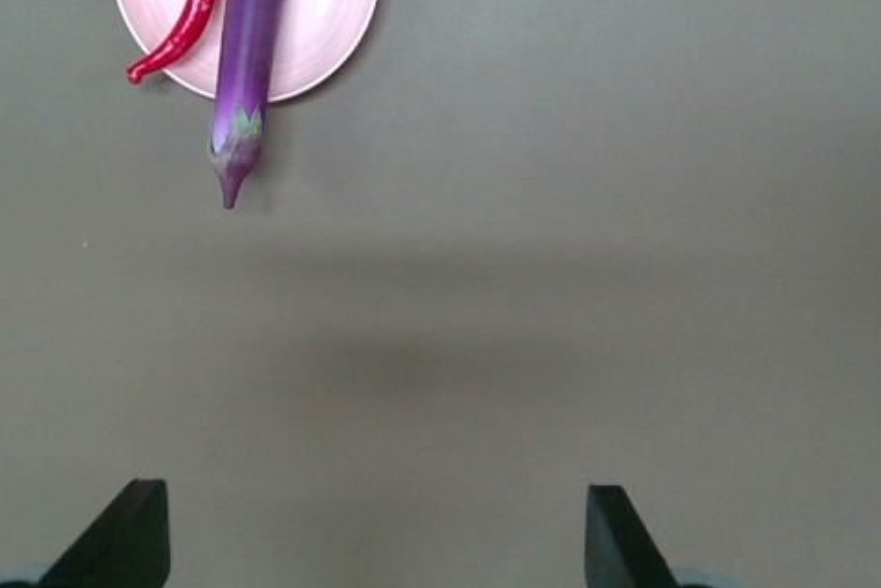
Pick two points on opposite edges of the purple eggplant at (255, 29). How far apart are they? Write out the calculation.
Physical size ≈ 3.6 cm
Opposite edges: (224, 24), (276, 33)
Size in the image = √((276 - 224)² + (33 - 24)²) = 53 px
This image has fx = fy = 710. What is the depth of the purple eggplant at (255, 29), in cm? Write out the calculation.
Depth = focal length · physical size / size in the image = 710 · 3.6 / 53 = 48.2 cm
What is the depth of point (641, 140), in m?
0.54
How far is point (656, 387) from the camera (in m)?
0.58
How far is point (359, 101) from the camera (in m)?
0.55
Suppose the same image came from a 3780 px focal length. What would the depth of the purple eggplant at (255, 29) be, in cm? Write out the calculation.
Depth = focal length · physical size / size in the image = 3780 · 3.6 / 53 = 256.8 cm
